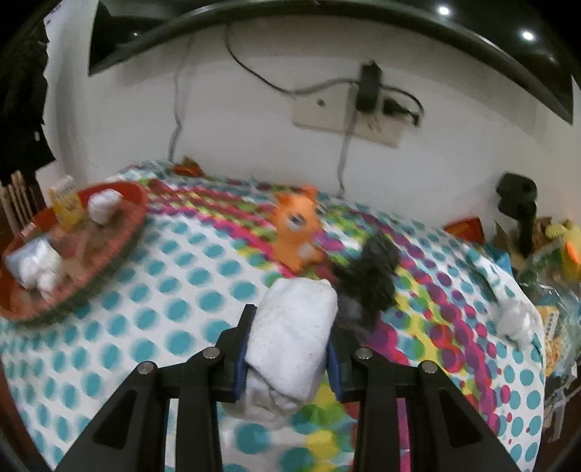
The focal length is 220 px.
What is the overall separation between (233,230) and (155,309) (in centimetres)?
14.3

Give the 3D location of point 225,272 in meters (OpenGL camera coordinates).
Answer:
(-0.063, -0.023, -0.225)

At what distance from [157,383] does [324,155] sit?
0.365 meters

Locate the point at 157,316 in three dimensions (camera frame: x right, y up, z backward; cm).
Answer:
(-11.9, -6.1, -17.4)

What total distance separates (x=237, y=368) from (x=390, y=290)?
0.499ft

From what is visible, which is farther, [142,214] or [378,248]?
[142,214]

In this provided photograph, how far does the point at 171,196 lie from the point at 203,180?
7.9 centimetres

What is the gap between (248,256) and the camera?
0.247m

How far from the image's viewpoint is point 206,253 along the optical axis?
24.5 centimetres

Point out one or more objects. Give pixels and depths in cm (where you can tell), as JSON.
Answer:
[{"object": "wall socket", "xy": [348, 120], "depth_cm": 28.8}, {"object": "white rolled cloth", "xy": [298, 309], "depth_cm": 9.3}, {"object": "orange toy", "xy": [296, 226], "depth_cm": 19.8}, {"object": "crumpled black bag", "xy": [374, 275], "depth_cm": 18.5}, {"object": "tray", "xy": [120, 247]}]

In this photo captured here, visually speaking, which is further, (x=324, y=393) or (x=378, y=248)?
(x=378, y=248)

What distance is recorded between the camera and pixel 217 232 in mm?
276

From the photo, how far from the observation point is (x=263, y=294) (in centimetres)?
20.8

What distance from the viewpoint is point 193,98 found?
13.29 inches

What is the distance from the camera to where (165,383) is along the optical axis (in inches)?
2.39

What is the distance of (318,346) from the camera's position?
0.085 meters

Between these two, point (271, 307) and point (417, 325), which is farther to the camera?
point (417, 325)

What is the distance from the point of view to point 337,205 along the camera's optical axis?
1.164 feet
